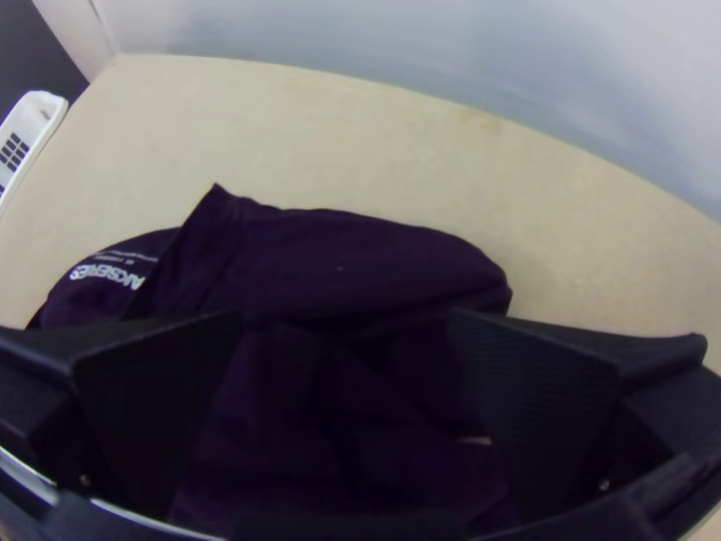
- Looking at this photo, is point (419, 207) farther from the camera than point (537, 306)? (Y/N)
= Y
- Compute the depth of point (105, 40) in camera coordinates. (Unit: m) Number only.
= 0.588
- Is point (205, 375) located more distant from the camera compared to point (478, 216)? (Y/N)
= N
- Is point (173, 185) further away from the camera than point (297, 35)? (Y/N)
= N
